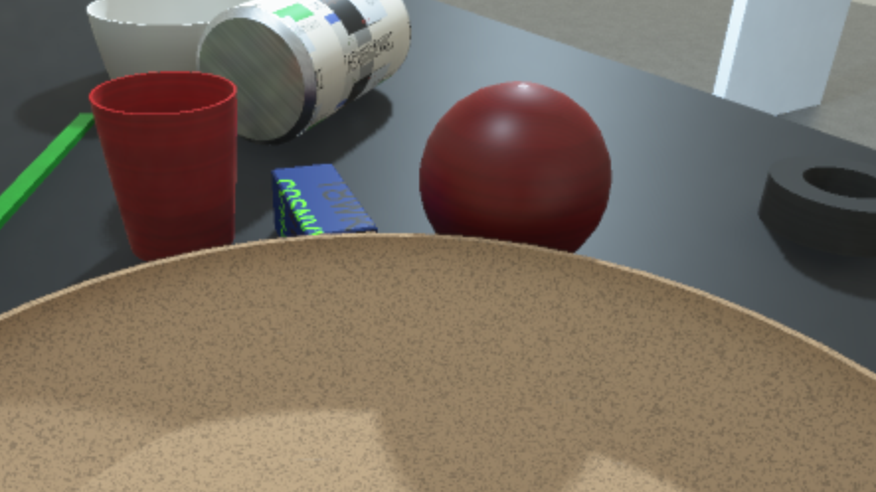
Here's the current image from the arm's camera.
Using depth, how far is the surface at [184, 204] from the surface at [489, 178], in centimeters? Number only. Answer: 11
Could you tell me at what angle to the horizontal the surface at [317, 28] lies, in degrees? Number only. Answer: 47
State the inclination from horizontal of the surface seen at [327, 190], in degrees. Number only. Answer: 0
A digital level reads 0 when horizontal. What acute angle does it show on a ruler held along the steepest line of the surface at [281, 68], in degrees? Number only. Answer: 90
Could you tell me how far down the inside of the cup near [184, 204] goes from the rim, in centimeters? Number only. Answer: 6
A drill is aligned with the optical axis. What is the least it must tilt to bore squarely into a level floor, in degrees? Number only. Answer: 62
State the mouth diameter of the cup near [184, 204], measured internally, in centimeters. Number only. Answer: 5
